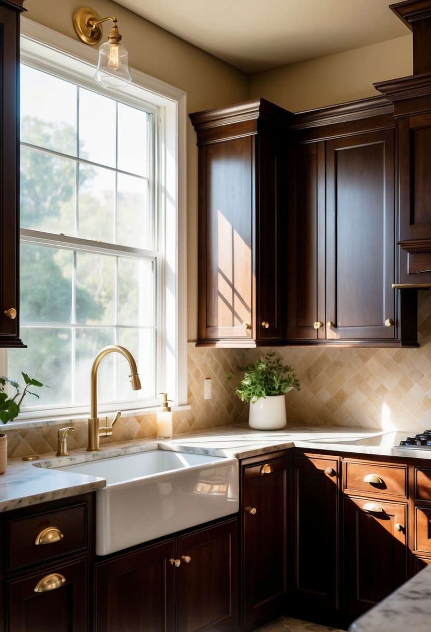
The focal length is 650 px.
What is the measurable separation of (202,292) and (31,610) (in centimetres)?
197

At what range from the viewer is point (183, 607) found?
96.8 inches

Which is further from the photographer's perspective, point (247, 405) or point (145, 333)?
point (247, 405)

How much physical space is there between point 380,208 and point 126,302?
52.7 inches

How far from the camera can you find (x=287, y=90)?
12.8 feet

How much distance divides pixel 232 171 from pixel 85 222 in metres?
0.89

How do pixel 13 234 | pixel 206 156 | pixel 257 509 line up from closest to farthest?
pixel 13 234 → pixel 257 509 → pixel 206 156

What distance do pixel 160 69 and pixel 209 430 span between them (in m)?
1.93

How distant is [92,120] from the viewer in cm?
305

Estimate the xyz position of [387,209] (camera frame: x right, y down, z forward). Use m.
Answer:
(0.84, -0.52, 3.16)

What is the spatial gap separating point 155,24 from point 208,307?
4.85ft

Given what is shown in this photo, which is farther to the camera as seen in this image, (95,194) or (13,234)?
(95,194)

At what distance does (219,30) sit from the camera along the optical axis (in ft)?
11.1

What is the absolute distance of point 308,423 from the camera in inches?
148

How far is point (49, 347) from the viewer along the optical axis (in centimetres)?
279

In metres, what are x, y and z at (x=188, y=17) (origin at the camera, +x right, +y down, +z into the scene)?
(-0.13, -1.49, 3.23)

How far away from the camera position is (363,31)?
3406 millimetres

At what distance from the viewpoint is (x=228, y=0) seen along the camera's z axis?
10.1 ft

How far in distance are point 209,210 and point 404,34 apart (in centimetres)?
139

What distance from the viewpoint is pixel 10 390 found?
2.64m

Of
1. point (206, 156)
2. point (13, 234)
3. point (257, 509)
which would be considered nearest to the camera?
point (13, 234)

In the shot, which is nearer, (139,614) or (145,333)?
(139,614)

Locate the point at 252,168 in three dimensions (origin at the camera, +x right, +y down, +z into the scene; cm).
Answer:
(19, -77, 335)
